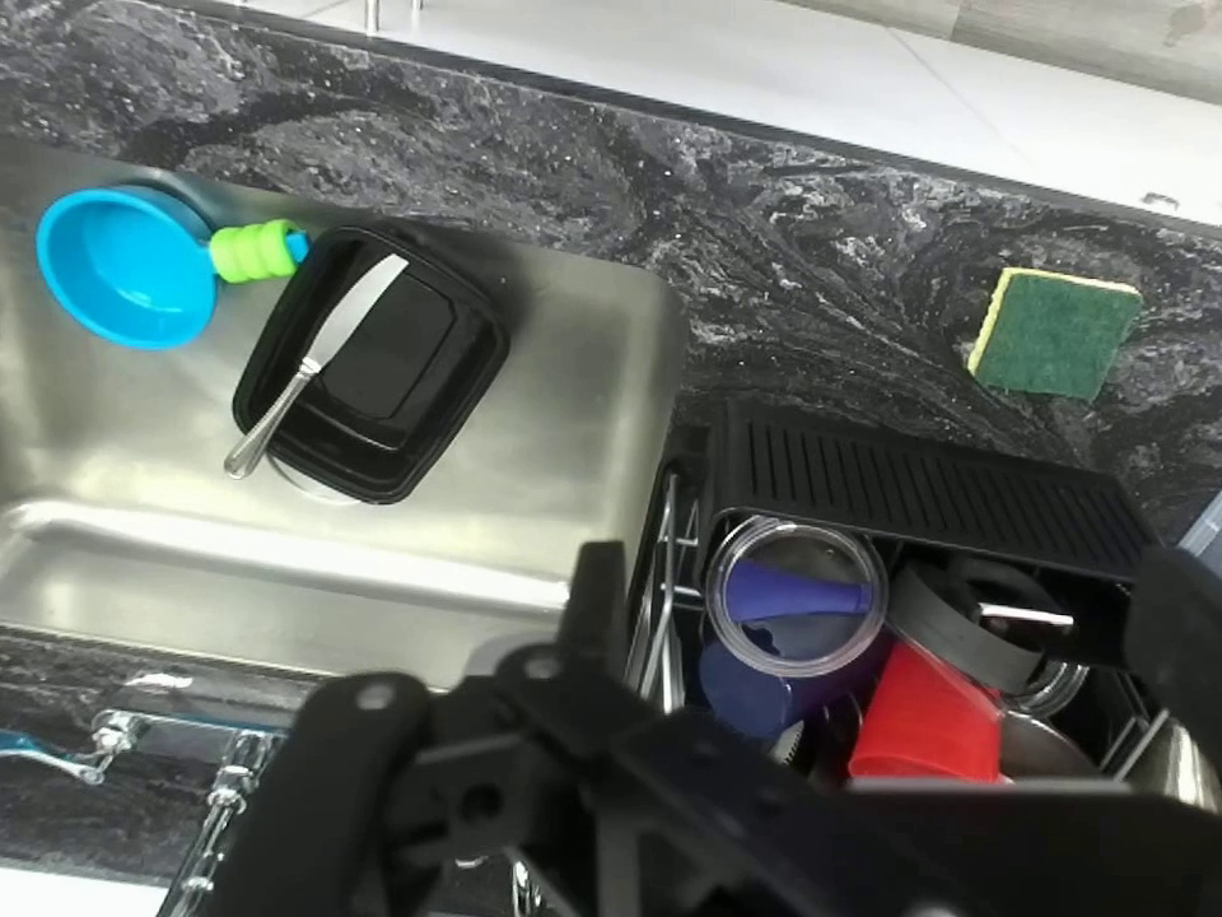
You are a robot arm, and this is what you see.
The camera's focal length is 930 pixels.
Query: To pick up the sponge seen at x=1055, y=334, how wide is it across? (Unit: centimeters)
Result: That'd be about 9 cm.
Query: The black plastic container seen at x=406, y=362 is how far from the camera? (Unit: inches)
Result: That's 29 in.
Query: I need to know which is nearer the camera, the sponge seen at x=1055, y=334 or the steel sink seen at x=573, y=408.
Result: That's the sponge.
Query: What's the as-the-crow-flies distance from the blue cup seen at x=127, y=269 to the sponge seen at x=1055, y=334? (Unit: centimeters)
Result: Around 66 cm.
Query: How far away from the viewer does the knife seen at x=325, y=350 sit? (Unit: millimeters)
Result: It's 716 mm away.
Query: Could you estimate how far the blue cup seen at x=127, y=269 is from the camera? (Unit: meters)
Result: The depth is 0.69 m.
